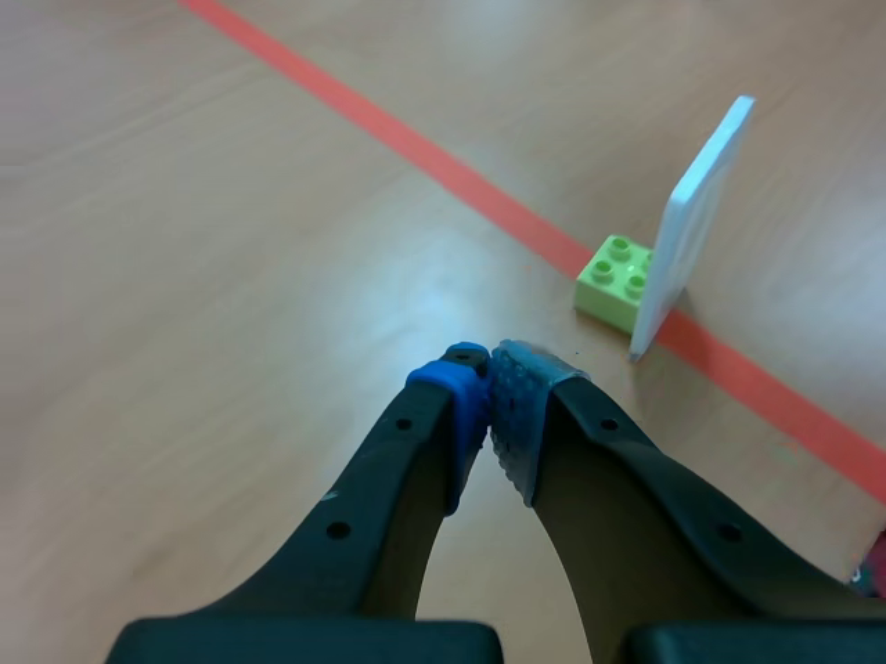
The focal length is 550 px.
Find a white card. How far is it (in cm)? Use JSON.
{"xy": [690, 210], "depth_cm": 16.5}
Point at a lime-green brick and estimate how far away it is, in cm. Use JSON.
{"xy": [611, 284], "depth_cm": 22.5}
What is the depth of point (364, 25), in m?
0.360
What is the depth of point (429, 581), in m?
0.185
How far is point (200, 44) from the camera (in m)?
0.354
